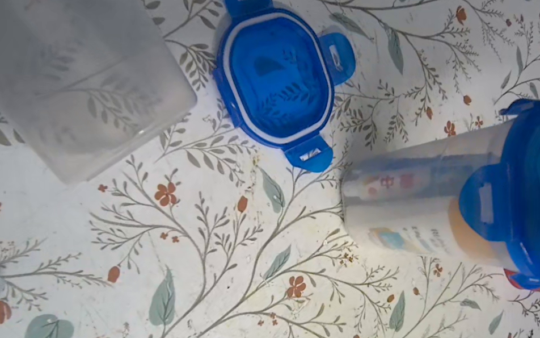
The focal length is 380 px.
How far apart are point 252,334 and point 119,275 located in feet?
0.298

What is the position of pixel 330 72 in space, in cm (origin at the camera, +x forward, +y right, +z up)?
(28.9, 4.6, 6.4)

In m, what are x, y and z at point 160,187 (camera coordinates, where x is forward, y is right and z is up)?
(0.236, -0.063, -0.012)

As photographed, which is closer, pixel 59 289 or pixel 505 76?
pixel 59 289

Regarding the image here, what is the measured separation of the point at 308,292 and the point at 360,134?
124 millimetres

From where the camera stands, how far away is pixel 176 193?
0.239 meters

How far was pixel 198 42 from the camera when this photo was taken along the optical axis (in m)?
0.256

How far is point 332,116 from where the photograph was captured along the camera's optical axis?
0.296 metres

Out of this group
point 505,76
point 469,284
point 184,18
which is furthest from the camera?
point 505,76

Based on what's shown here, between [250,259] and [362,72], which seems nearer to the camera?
[250,259]

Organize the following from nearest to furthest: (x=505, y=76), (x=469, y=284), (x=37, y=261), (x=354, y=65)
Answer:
(x=37, y=261) < (x=354, y=65) < (x=469, y=284) < (x=505, y=76)

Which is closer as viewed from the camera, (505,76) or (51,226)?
(51,226)

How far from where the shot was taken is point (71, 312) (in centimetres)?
20.9

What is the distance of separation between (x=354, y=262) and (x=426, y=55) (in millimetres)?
188

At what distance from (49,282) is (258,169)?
0.435 feet

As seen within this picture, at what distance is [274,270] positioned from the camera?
261 millimetres

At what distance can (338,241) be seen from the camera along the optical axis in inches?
11.29

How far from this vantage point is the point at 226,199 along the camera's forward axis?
0.252m

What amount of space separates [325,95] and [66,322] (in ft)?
0.686

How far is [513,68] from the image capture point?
1.329ft

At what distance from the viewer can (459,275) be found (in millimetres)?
344

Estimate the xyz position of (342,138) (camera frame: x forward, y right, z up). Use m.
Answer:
(0.298, 0.058, 0.021)

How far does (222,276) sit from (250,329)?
40mm
